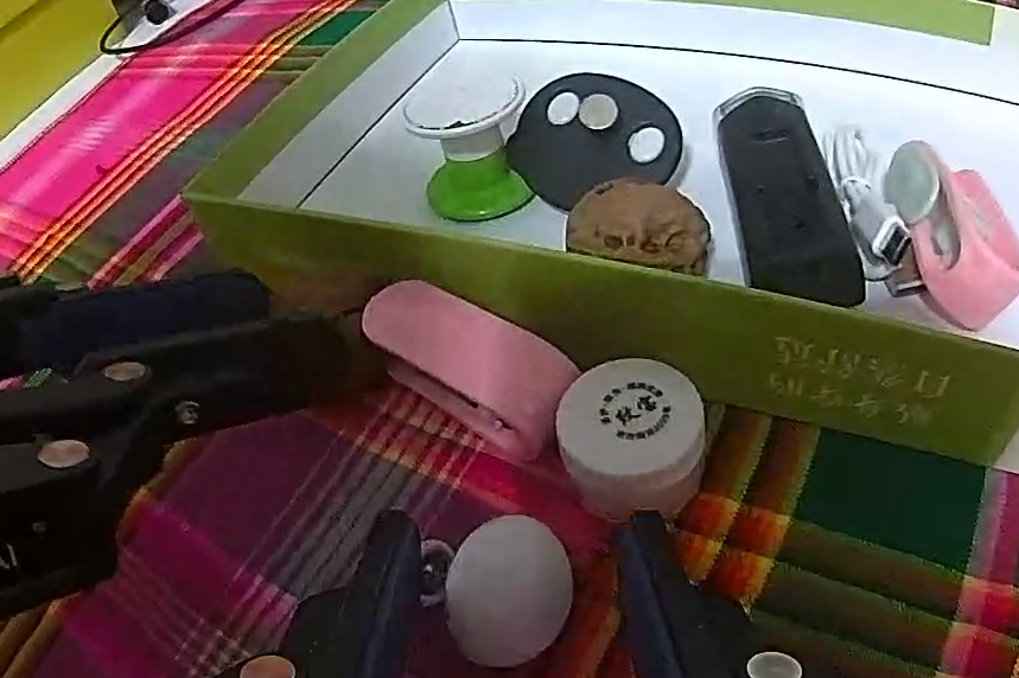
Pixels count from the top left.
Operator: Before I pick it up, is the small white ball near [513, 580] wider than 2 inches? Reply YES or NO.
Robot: NO.
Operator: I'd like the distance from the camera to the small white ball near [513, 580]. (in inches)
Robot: 4.5 inches.
